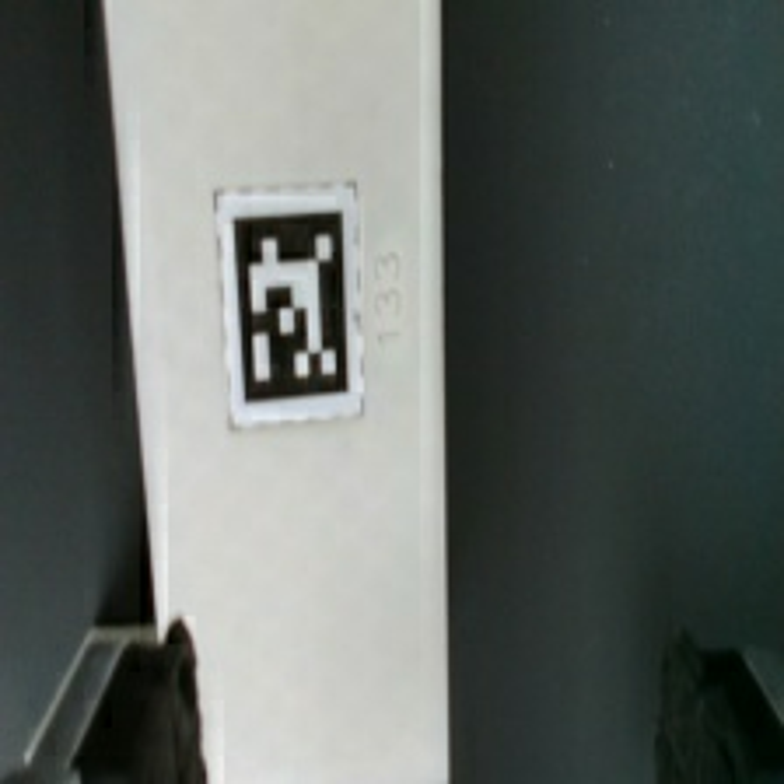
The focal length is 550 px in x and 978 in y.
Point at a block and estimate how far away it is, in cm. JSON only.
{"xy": [299, 421], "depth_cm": 10.7}
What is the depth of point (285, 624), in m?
0.111
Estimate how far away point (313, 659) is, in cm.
11.3
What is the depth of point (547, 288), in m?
0.140
